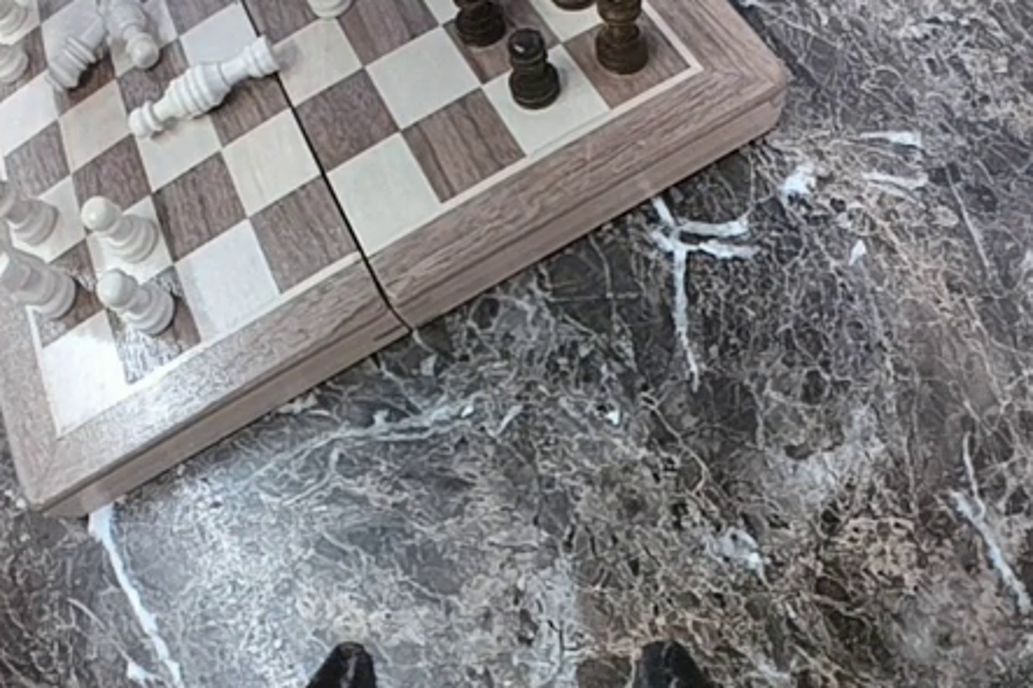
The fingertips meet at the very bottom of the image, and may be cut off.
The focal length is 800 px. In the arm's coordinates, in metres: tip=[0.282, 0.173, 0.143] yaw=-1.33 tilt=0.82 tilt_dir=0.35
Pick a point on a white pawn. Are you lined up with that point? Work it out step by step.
White pawn: pixel (143, 306)
Spot straight below the gripper: (563, 621)
Gap right in the image ≈ -0.125 m
Gap up in the image ≈ 0.089 m
Image right, in the arm's axes = (cos(yaw), sin(yaw)) = (cos(-1.33), sin(-1.33)) = (0.238, -0.971)
Image up, in the arm's axes = (-sin(yaw), cos(yaw)) = (0.971, 0.238)
Move = gap right × image right + gap up × image up = -0.125 × (0.238, -0.971) + 0.089 × (0.971, 0.238) = (0.057, 0.143) m
Target = tip + move = (0.282, 0.173) + (0.057, 0.143) = (0.339, 0.316) m
Length of the move = √(0.057² + 0.143²) = 0.154 m
Lined up (within 0.02 m)? 0.154 ≥ 0.02, so no
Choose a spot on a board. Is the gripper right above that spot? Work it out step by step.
Board: pixel (371, 185)
Spot straight below the gripper: (563, 621)
Gap right in the image ≈ -0.055 m
Gap up in the image ≈ 0.130 m
Image right, in the arm's axes = (cos(yaw), sin(yaw)) = (cos(-1.33), sin(-1.33)) = (0.238, -0.971)
Image up, in the arm's axes = (-sin(yaw), cos(yaw)) = (0.971, 0.238)
Move = gap right × image right + gap up × image up = -0.055 × (0.238, -0.971) + 0.130 × (0.971, 0.238) = (0.113, 0.084) m
Target = tip + move = (0.282, 0.173) + (0.113, 0.084) = (0.395, 0.257) m
Length of the move = √(0.113² + 0.084²) = 0.141 m
Lined up (within 0.02 m)? 0.141 ≥ 0.02, so no
